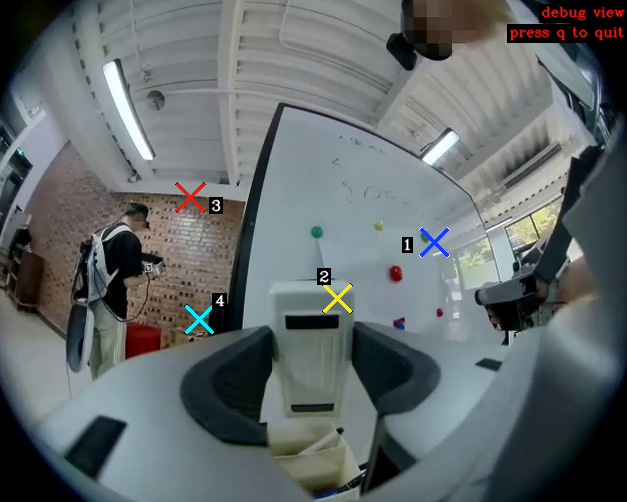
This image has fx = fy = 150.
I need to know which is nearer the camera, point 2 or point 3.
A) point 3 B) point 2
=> B)
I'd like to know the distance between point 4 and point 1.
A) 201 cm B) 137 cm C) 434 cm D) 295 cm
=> A)
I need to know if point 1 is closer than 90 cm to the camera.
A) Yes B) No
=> A)
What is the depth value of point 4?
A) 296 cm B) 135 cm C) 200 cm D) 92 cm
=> B)
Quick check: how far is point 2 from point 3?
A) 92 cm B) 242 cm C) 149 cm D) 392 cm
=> B)
